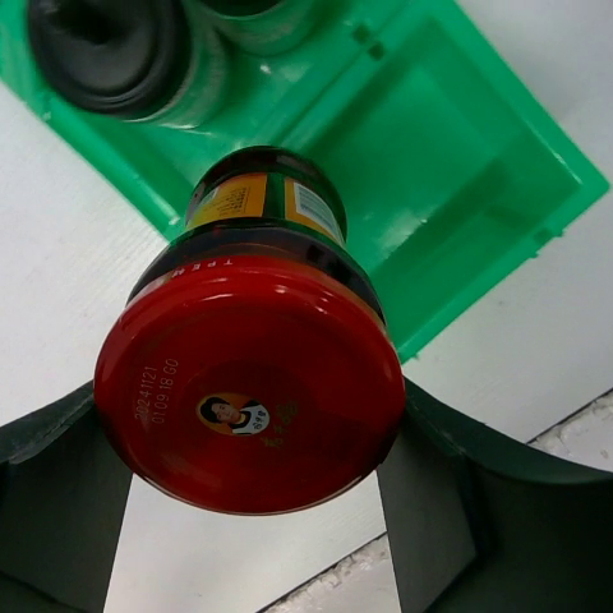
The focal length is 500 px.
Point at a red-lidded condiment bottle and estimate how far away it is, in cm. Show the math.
Pixel: (250, 383)
Edges: (95, 397), (373, 291)
Span in the image = sqrt((373 - 95)^2 + (397 - 291)^2) = 298 px
Real span ≈ 6.4 cm
Depth = focal length * real span / span in the image = 500 * 6.4 / 298 = 10.7 cm
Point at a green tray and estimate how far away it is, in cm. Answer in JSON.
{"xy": [474, 167], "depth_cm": 28.8}
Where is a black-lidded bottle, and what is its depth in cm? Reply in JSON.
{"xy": [107, 51], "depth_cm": 18.9}
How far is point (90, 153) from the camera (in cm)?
27.4
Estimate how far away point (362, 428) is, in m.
0.105
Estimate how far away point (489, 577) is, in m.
0.065
